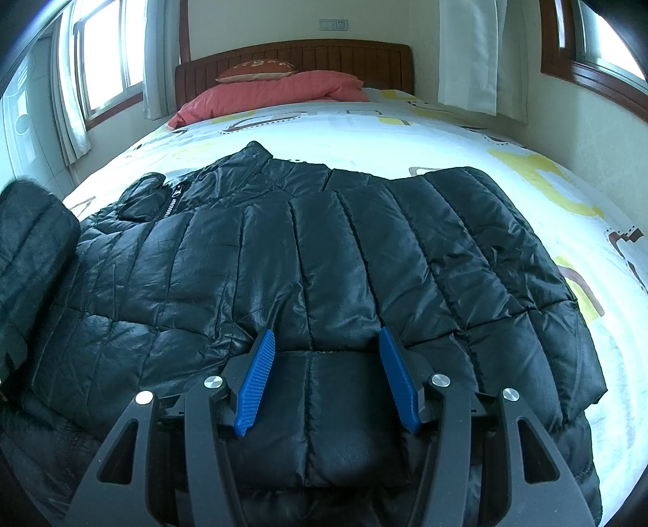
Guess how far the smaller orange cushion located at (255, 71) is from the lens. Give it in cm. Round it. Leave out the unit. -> 81
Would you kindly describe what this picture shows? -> A gripper with blue-padded fingers is positioned over a dark quilted jacket spread on a bed with patterned white bedding, with pillows by a wooden headboard and windows on either side.
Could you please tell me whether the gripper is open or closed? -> It is open.
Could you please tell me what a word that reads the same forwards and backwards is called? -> A palindrome
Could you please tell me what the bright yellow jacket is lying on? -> The jacket is actually black or very dark rather than bright yellow, and it is lying on a bed.
